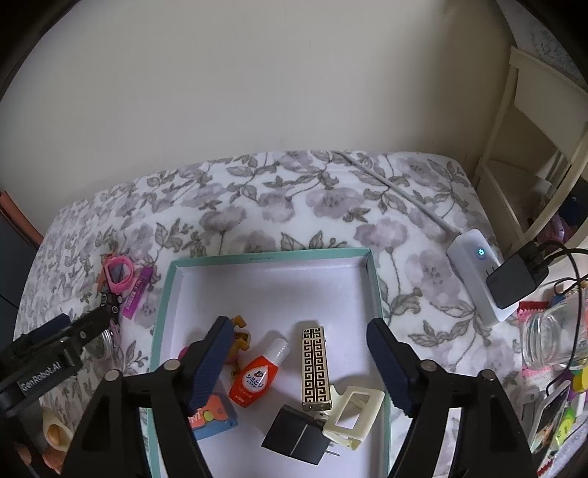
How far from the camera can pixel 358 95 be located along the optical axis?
28.8 centimetres

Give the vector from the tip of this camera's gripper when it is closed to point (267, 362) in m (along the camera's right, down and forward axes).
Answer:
(-0.028, 0.055, 0.055)

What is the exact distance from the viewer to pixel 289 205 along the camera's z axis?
301 mm

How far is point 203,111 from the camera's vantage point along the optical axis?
317 millimetres

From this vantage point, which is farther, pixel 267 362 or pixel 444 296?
pixel 444 296

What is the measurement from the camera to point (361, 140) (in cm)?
35.2

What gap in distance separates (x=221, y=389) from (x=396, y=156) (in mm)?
422

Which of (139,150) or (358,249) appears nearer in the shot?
(358,249)

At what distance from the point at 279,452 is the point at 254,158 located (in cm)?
41.4

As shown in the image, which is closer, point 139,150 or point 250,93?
point 250,93

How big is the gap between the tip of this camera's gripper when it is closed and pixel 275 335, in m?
0.10

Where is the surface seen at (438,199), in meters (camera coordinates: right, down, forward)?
(0.210, -0.089, 0.283)

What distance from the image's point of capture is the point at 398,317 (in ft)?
0.69

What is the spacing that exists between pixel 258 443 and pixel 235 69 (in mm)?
492

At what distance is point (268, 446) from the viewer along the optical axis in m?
0.14

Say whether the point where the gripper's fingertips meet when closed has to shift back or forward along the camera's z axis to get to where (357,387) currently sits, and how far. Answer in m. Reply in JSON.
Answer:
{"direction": "forward", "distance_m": 0.038}

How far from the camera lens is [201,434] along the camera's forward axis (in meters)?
0.15

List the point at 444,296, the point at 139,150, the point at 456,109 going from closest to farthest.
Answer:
the point at 444,296
the point at 456,109
the point at 139,150

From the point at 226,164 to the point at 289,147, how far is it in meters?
0.12

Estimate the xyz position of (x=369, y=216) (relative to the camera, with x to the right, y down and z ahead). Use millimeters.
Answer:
(92, -55, 278)

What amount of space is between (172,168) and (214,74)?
224 millimetres

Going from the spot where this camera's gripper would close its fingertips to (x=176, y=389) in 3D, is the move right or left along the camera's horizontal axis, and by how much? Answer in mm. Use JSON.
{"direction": "left", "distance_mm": 44}

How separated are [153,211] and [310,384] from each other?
1.240ft

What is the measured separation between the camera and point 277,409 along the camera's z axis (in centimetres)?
17.8

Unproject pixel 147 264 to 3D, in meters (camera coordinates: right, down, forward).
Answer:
(-0.223, 0.008, 0.284)

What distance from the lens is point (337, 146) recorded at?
0.36 metres

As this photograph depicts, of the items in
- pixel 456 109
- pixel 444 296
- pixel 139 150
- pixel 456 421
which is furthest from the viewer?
pixel 139 150
